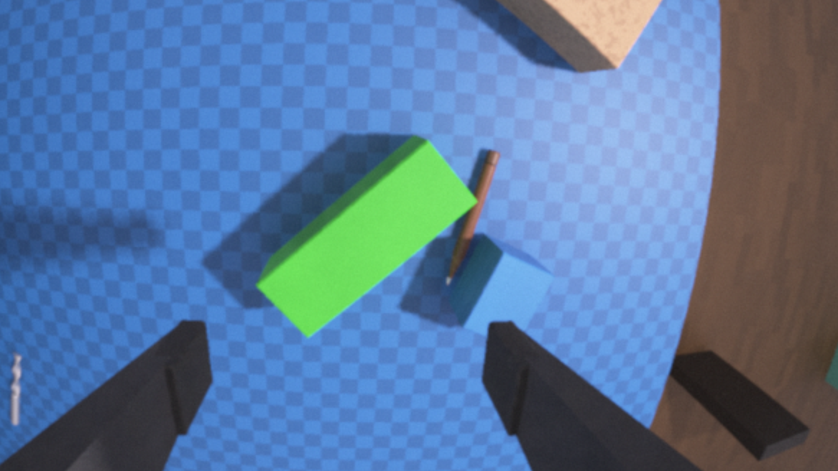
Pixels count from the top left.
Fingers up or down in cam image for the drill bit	down
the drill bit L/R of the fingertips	left
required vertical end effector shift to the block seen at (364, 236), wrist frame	up: 0.5 cm
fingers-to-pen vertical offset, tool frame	up: 0.9 cm
